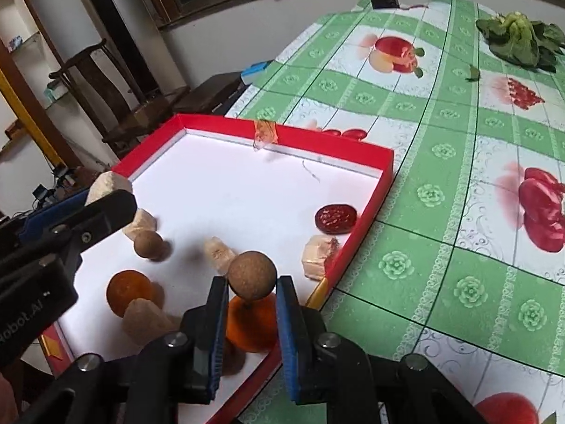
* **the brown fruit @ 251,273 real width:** 2.0 centimeters.
